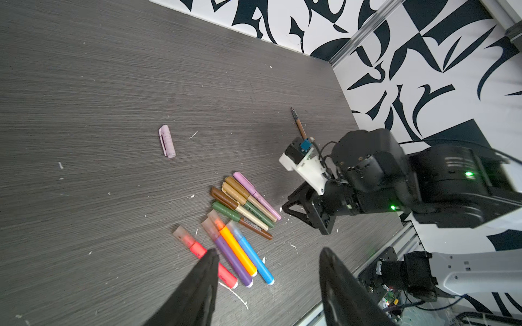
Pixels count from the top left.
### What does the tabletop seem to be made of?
Dark grey-brown wood or wood laminate

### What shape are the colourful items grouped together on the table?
They are long, thin and roughly cylindrical.

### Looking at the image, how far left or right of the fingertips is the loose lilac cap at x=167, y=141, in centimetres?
left by 17.7

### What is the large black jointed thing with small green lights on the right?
A robot arm with a gripper

